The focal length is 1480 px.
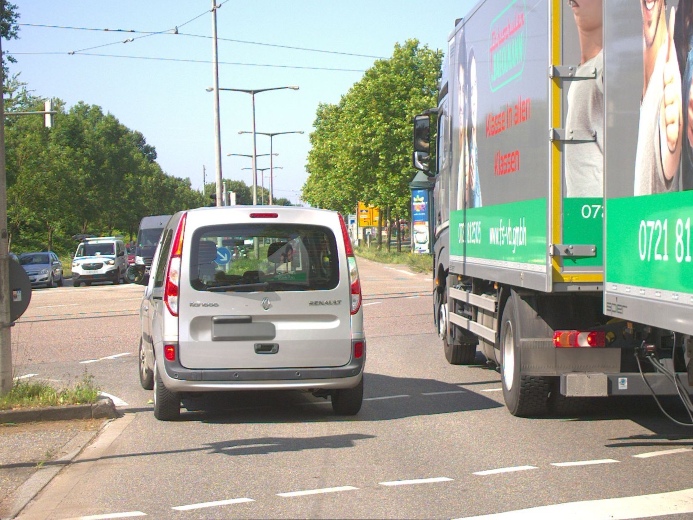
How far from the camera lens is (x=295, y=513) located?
8.24 meters

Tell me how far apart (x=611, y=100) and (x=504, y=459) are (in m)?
2.54

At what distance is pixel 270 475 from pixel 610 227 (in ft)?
9.31

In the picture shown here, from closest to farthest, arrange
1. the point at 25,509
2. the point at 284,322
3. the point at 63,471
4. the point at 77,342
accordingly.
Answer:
the point at 25,509 → the point at 63,471 → the point at 284,322 → the point at 77,342

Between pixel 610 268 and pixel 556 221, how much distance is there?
49 centimetres

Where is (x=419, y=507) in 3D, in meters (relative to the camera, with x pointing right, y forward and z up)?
(0.42, 8.50, -1.40)

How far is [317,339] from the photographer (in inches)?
461

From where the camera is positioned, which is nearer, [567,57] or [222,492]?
[222,492]

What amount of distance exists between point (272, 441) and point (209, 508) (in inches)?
107

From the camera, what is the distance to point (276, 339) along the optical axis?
11.8m

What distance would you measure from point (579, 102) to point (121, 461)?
3.97 metres

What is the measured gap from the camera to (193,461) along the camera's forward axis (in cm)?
1016

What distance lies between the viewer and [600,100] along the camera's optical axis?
10092mm

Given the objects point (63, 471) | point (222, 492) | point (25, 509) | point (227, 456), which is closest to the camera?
point (25, 509)

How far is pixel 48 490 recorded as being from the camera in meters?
8.98

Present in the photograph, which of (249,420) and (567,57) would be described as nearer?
(567,57)

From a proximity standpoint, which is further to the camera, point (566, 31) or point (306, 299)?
point (306, 299)

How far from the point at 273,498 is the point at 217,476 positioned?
84 cm

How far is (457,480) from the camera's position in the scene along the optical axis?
31.3 feet

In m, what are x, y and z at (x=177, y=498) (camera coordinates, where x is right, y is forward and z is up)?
(-0.99, 8.70, -1.39)

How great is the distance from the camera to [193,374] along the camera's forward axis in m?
11.6

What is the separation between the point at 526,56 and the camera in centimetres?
1014

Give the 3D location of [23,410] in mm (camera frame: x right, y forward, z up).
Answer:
(-2672, 12230, -1234)
